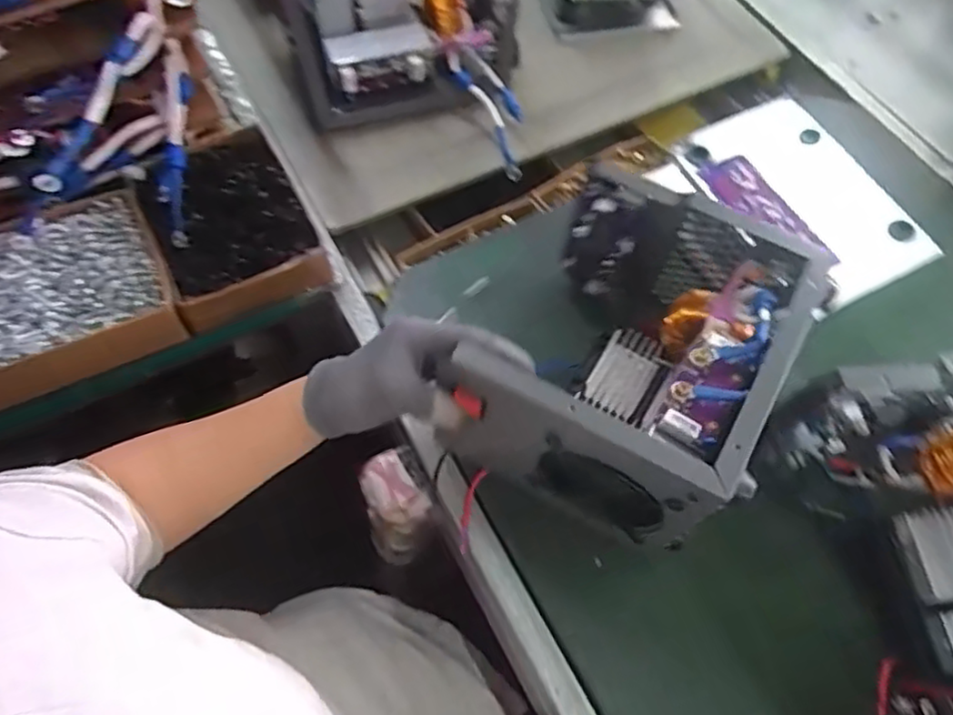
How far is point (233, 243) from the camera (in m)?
0.590
